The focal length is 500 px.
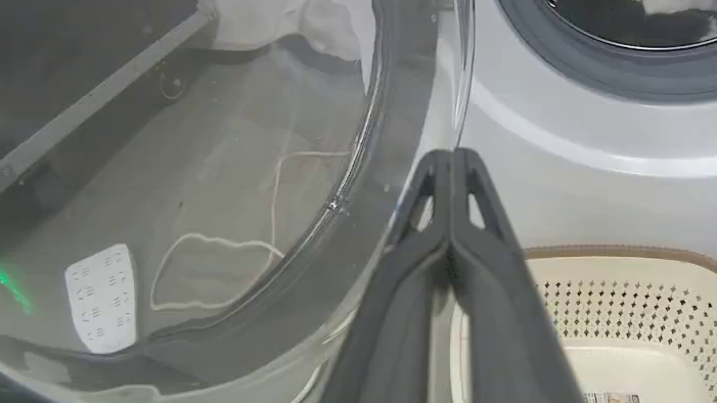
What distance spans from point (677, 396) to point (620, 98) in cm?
34.9

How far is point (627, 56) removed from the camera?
1.461 ft

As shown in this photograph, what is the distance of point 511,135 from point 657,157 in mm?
155

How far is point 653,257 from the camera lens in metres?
0.511

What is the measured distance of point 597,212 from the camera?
0.537m

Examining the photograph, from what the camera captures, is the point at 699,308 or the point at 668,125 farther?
the point at 699,308

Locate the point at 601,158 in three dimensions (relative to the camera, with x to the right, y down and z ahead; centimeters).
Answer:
(25.5, -4.3, 49.6)

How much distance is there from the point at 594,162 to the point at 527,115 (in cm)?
8.8

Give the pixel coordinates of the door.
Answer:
[115, 85]

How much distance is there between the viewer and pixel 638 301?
0.551 meters

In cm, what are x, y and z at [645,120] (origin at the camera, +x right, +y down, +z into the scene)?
(28.5, -7.8, 45.5)

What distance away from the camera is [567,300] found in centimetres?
57.5

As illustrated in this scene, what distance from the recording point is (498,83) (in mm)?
490

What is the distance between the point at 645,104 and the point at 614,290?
0.227 m

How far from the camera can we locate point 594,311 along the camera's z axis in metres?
0.578

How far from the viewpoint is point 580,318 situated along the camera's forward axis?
588 millimetres
